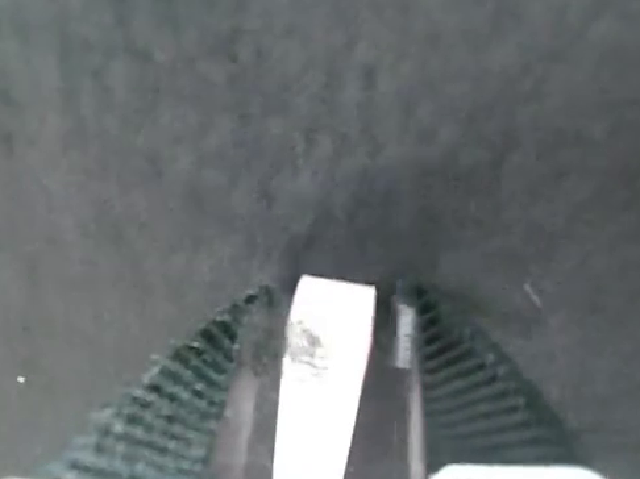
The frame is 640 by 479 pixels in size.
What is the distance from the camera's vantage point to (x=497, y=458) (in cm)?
8.5

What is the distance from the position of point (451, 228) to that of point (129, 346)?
85 mm

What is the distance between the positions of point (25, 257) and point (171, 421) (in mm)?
70

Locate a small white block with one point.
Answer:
(321, 404)

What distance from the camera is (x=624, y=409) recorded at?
131 mm

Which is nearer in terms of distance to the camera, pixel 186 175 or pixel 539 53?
pixel 539 53

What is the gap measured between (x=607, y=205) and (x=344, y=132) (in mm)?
49

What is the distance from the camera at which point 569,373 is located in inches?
5.09

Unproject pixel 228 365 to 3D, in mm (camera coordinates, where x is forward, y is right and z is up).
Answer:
(105, -16, -22)

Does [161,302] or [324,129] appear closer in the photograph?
[324,129]

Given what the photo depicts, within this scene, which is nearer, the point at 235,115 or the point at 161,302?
the point at 235,115

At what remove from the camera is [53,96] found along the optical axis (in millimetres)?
116

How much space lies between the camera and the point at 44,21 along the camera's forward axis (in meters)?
0.108

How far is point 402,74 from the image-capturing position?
0.334 ft

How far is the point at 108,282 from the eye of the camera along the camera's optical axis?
0.458 ft

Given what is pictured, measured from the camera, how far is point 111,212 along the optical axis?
129 millimetres

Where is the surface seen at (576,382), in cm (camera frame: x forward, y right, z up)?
(13.0, 5.6, -3.1)
